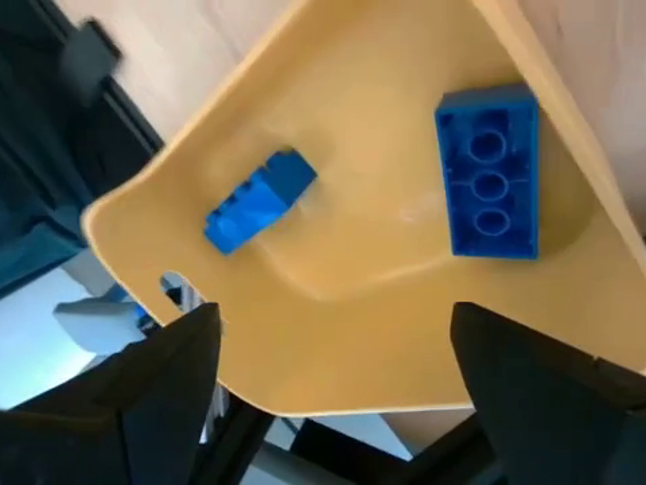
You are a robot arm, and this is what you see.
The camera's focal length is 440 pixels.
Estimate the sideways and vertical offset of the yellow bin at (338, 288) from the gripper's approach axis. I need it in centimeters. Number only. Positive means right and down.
[2, 6]

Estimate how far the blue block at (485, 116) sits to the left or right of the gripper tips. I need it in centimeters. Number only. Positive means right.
5

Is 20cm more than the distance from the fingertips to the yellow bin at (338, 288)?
yes

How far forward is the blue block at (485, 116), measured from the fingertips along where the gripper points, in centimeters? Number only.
6

